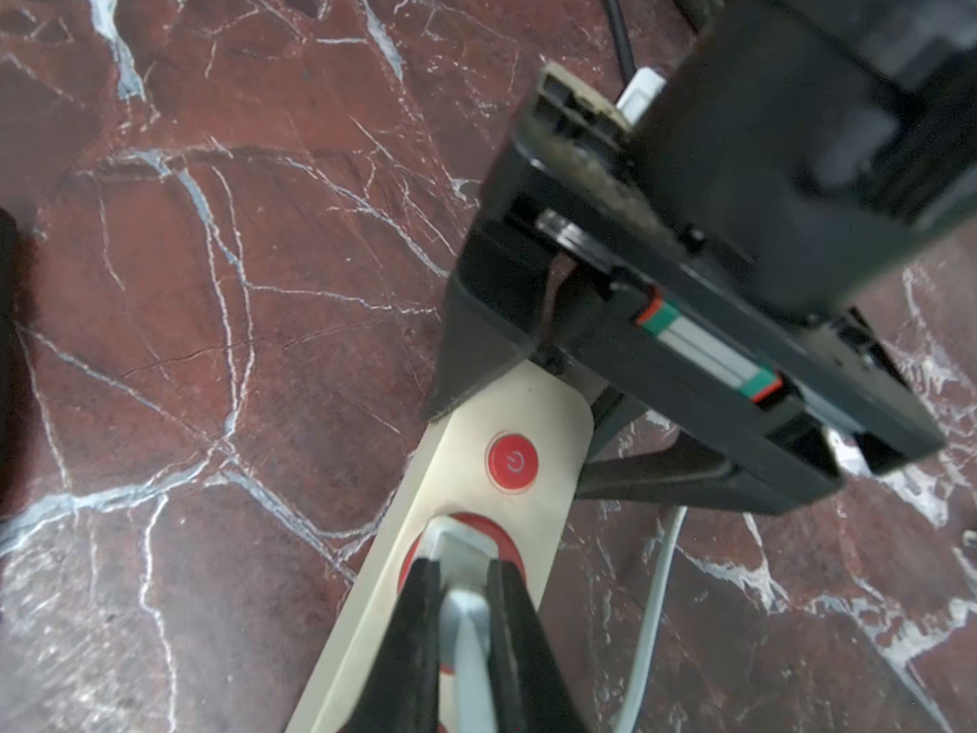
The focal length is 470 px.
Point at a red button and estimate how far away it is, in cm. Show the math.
Location: (511, 458)
Edge pixels: (487, 463), (538, 463)
Size in pixels = 538 − 487 = 51 px
Actual size ≈ 1.6 cm
Distance from the camera = focal length × actual size ÷ size in pixels = 470 × 1.6 ÷ 51 = 14.7 cm
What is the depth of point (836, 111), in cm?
6.5
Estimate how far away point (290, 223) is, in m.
0.18
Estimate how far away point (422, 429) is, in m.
0.17
